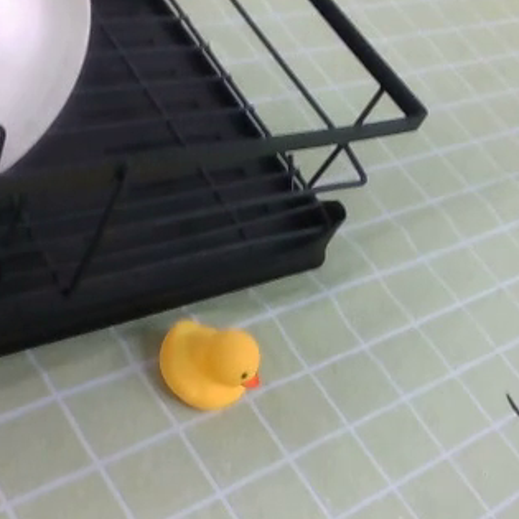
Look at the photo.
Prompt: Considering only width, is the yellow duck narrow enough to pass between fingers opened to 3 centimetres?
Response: No.

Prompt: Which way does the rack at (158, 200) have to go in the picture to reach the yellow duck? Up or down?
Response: Down.

